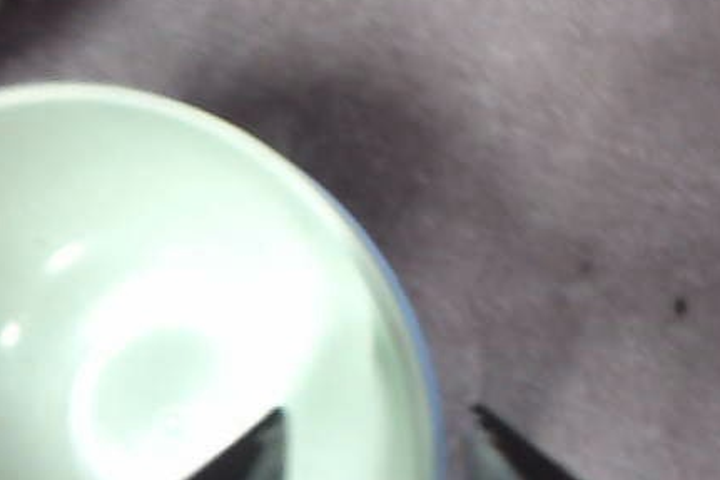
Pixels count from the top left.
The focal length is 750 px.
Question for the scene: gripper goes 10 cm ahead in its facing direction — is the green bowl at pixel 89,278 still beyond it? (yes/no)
no
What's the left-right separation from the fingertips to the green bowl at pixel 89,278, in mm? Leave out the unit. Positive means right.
-74
